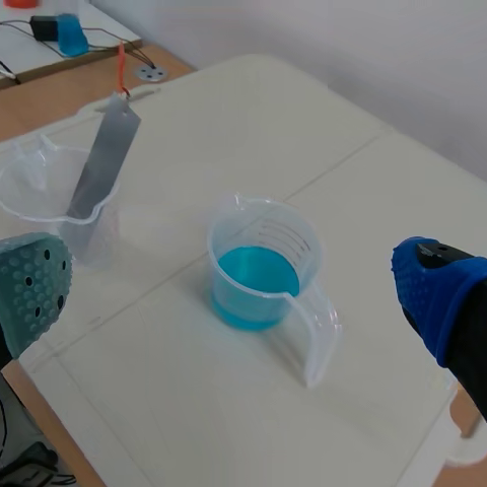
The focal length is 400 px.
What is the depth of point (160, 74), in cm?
97.2
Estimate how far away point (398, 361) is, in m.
0.355
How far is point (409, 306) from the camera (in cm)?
10.5
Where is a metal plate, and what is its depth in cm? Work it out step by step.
Pixel: (153, 75)
Opposite edges: (134, 73), (167, 73)
Span in pixels = 167 − 134 = 33 px
Actual span ≈ 8.0 cm
Distance = focal length × actual span ÷ span in pixels = 400 × 8.0 ÷ 33 = 97.0 cm
